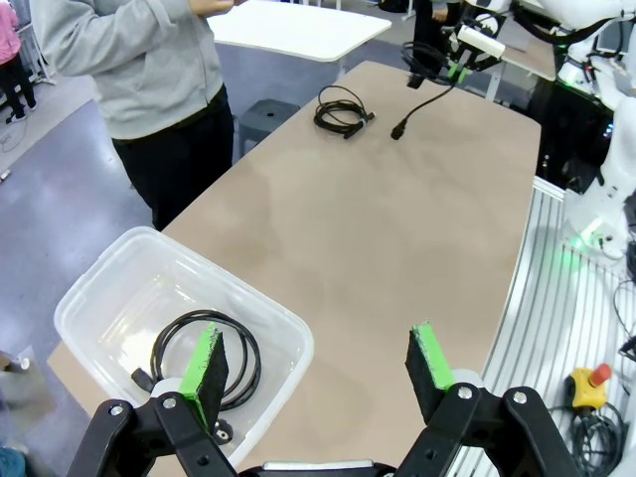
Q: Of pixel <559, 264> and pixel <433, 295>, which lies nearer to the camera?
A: pixel <433, 295>
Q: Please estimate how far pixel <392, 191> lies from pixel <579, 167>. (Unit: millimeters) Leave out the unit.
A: 2126
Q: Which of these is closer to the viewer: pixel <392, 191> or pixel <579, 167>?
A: pixel <392, 191>
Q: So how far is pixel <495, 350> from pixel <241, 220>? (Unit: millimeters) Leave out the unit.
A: 561
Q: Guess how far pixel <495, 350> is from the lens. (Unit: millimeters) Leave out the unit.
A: 647
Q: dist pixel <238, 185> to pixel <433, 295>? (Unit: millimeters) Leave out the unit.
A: 426
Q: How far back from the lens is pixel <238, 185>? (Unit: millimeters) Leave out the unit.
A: 708
